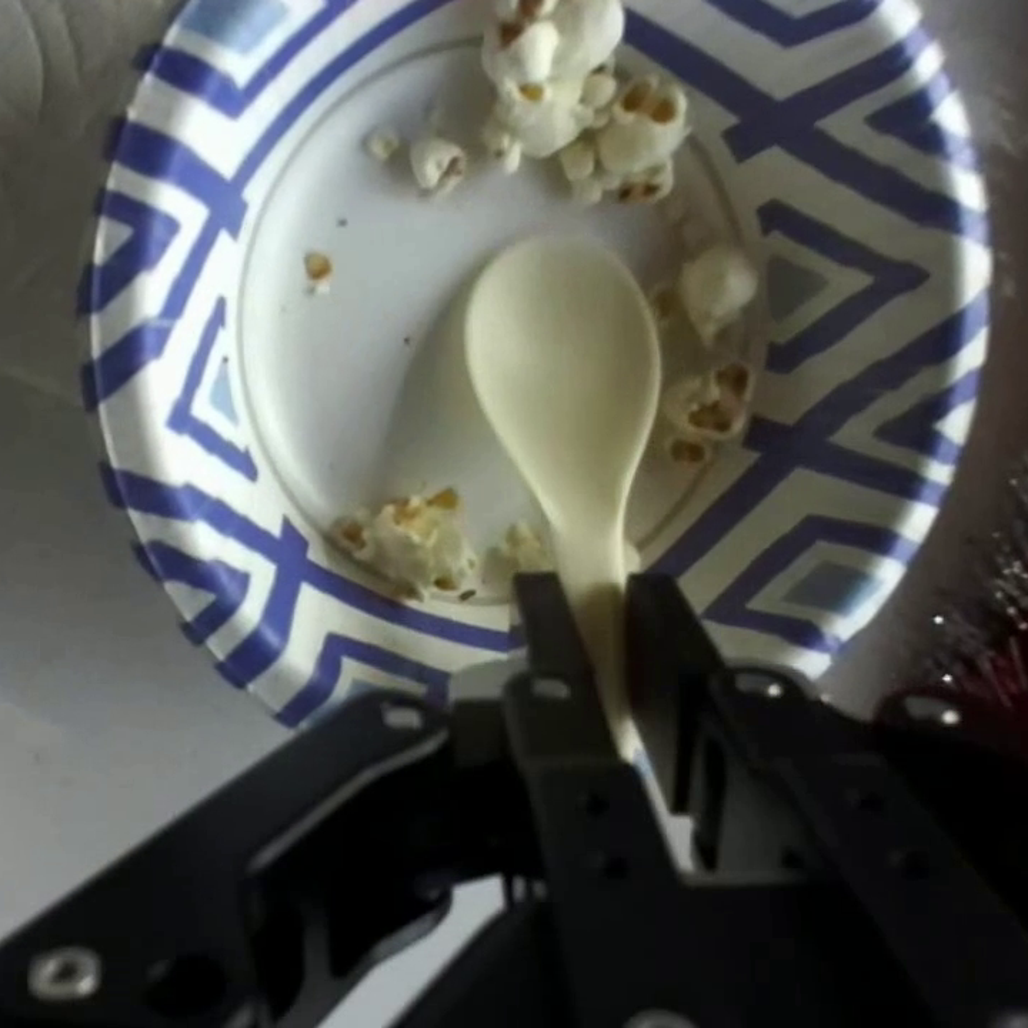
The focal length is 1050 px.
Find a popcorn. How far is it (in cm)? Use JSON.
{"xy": [407, 540], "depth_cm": 18.5}
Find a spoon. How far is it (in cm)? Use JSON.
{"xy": [558, 333], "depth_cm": 18.4}
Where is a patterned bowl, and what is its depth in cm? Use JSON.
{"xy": [242, 376], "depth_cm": 17.4}
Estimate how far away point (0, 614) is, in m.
0.182
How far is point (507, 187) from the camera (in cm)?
19.0
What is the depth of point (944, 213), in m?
0.178
